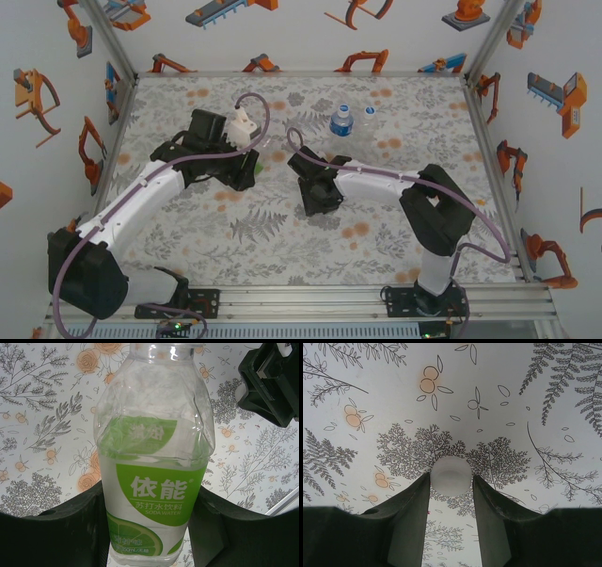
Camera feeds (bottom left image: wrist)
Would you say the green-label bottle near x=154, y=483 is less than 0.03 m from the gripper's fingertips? No.
